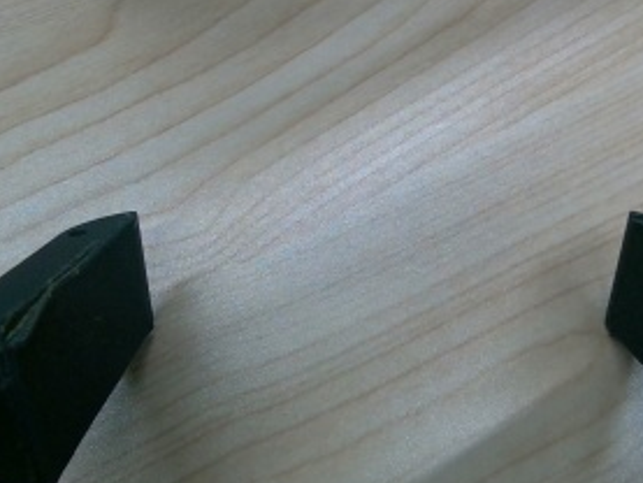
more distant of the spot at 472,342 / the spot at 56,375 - The spot at 472,342.
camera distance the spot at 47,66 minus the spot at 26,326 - 99 millimetres.
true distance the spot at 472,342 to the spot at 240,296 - 59 millimetres.
